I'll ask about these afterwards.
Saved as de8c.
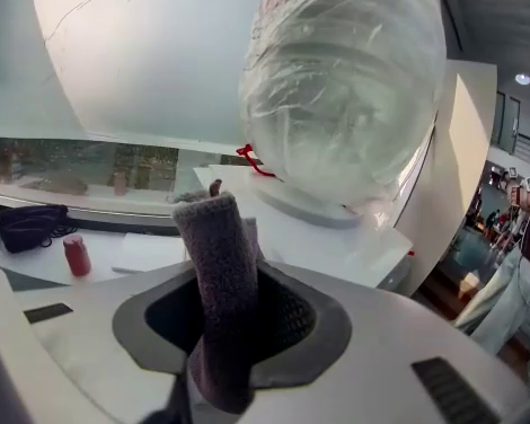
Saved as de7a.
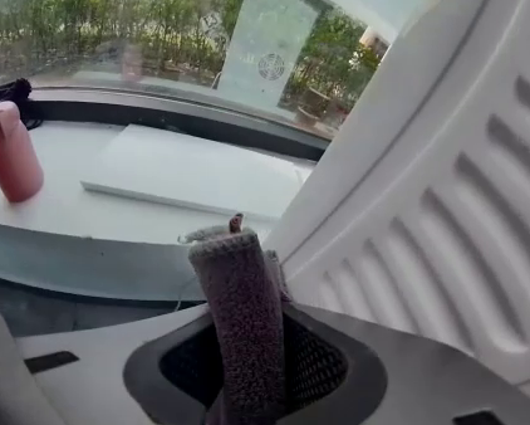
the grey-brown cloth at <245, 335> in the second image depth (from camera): 7.0 cm
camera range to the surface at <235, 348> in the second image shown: 6.9 cm
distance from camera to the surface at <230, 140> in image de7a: 44.4 cm
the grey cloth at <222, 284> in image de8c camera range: 7.8 cm
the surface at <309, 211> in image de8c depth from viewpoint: 19.4 cm
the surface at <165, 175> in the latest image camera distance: 29.3 cm
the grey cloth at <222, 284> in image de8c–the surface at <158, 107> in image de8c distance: 69.2 cm
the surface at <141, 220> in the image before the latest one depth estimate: 65.3 cm
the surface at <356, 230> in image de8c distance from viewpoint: 21.3 cm
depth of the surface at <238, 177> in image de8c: 26.0 cm
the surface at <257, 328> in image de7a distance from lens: 7.0 cm
